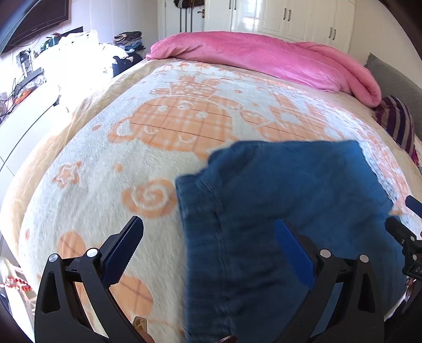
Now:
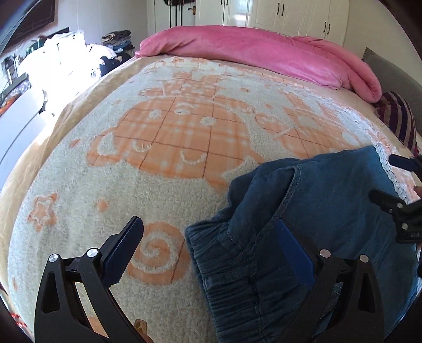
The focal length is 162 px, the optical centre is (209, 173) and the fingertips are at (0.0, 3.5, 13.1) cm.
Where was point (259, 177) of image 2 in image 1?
[230, 148]
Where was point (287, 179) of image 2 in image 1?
[252, 152]
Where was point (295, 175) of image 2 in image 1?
[259, 150]
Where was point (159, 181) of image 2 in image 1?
[162, 153]
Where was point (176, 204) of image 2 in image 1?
[172, 167]
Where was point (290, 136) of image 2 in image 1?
[269, 127]
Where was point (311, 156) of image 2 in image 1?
[283, 141]
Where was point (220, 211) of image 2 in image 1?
[200, 170]
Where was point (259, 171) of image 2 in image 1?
[231, 145]
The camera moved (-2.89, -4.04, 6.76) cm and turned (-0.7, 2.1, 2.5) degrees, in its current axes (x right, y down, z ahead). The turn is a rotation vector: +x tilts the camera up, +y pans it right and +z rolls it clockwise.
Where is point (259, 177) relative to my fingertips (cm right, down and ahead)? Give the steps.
Match in image 1: (230, 148)
Lens distortion: small
Without the rotation = (230, 148) rotated by (0.7, -2.1, -2.5) degrees = (223, 145)
Parallax in x = 223 - 259 = -36 px
Pixels from centre = 223 - 209 = 14 px
Depth = (focal length × move right - pixels from centre × move ahead) / parallax = (162 × (-2.89) - 14 × 6.76) / (-36) = (-468.18 - 94.64) / (-36) = -562.82 / (-36) = 15.6 cm
Right of the camera ≈ 5.0 cm
Down from the camera ≈ 0.3 cm
Offset = (right, down, depth) - fingertips = (5.0, 0.3, 15.6) - (0.0, 3.5, 13.1) = (5.0, -3.2, 2.5) cm
Is that point where the fingertips would close? no
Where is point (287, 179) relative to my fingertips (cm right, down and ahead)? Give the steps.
Match in image 1: (252, 152)
Lens distortion: too large to triangulate
Estimated depth ≈ 15.1 cm
Right of the camera ≈ 7.8 cm
Down from the camera ≈ 0.6 cm
Offset = (right, down, depth) - fingertips = (7.8, 0.6, 15.1) - (0.0, 3.5, 13.1) = (7.8, -2.9, 2.0) cm
Is that point where the fingertips would close? no
